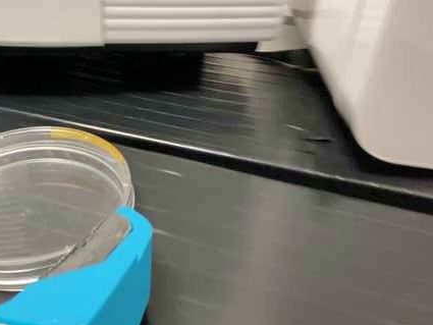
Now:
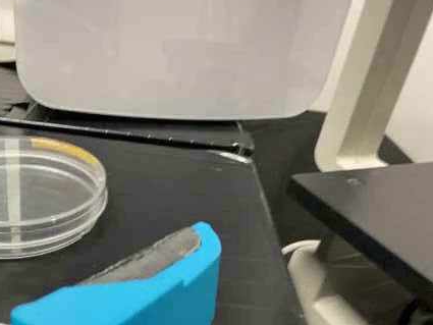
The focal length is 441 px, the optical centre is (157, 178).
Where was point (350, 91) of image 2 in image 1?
out of view
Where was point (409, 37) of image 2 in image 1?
out of view
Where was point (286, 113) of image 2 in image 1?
out of view
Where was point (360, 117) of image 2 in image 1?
out of view
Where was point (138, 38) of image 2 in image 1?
out of view
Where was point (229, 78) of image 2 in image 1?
out of view
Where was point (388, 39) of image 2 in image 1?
out of view
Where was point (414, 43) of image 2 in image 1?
out of view
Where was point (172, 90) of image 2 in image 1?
out of view
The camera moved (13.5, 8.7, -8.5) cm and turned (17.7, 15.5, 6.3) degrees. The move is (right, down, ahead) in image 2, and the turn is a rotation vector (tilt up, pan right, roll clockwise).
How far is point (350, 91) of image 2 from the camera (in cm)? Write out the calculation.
Same point in image 1: out of view, so can't triangulate
Depth by eye ≈ 32.0 cm
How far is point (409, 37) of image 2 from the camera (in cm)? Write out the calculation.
Same point in image 1: out of view, so can't triangulate
Depth by eye ≈ 30.1 cm
